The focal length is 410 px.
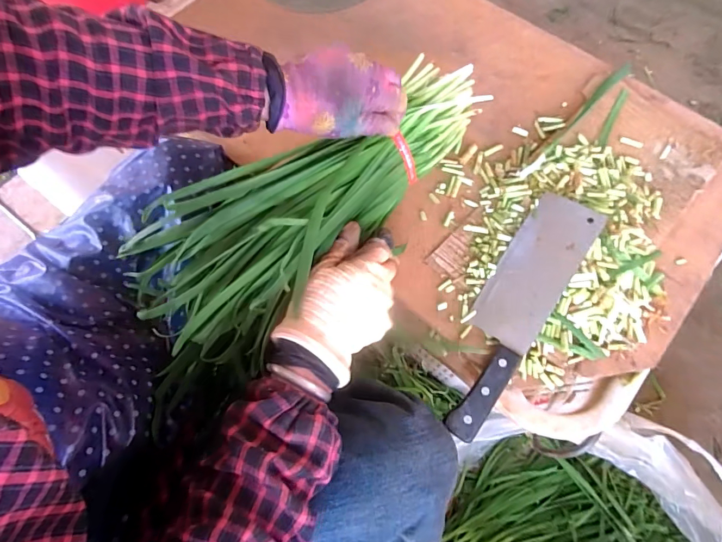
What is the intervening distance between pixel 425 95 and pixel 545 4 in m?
1.015

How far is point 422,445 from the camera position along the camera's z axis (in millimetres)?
337

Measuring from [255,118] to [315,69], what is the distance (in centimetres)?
6.9

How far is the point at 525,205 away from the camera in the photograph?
0.464m

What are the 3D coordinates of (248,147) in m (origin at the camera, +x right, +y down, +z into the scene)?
(-0.144, -0.158, 0.527)

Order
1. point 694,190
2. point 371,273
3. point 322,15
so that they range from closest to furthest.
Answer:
1. point 371,273
2. point 694,190
3. point 322,15

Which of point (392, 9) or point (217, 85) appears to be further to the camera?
point (392, 9)

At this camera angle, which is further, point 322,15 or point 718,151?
point 322,15

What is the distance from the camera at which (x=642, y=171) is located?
0.493 meters

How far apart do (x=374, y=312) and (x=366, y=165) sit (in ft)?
0.492

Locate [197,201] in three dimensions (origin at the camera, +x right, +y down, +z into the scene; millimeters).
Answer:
(-161, -69, 407)

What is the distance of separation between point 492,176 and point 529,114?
0.112m

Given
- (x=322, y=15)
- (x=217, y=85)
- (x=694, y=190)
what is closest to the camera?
(x=217, y=85)

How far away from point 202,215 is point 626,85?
55.0 cm

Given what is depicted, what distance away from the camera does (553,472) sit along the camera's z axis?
693 mm

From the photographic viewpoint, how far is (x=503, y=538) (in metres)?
0.649

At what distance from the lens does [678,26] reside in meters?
1.121

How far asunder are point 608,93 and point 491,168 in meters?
0.191

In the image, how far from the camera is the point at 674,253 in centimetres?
46.1

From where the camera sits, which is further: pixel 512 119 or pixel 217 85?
pixel 512 119

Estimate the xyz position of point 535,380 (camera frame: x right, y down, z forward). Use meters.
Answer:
(0.173, 0.109, 0.411)

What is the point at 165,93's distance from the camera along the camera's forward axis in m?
0.318

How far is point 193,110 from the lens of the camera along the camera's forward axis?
34.0cm
